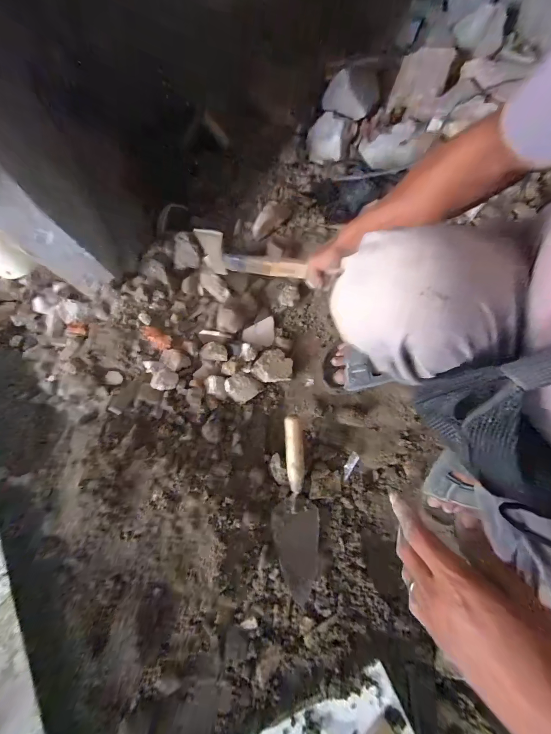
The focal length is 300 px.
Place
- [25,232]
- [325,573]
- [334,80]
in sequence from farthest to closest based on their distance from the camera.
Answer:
1. [334,80]
2. [325,573]
3. [25,232]

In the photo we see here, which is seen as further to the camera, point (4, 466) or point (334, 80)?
point (334, 80)

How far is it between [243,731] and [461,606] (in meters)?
0.473

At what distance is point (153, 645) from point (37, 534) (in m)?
0.280

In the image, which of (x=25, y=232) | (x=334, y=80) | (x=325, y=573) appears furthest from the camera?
(x=334, y=80)

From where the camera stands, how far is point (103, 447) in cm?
53.6

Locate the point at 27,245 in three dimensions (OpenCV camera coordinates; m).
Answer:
(-0.393, -0.193, 0.474)

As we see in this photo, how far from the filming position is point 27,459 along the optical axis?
0.574 meters

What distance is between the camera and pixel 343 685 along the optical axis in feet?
1.508

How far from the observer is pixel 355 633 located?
50.0cm

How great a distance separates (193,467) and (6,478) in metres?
0.351

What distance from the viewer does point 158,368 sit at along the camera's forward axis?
599 mm

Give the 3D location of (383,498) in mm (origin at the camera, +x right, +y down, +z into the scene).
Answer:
(208, 254, 576)

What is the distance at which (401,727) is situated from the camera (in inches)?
17.41

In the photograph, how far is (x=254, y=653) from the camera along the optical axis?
1.601 feet

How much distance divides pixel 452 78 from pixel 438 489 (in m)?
0.973

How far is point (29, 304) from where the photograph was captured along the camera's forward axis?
65.5 centimetres

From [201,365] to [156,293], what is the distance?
7.22 inches

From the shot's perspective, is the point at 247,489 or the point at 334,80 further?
the point at 334,80

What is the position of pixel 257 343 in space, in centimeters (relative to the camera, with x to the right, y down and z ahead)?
(-3.9, -5.0, 63.9)

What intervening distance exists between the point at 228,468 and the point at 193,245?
0.474 metres

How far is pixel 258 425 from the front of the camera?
1.977 ft

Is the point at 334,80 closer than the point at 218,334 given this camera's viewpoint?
No
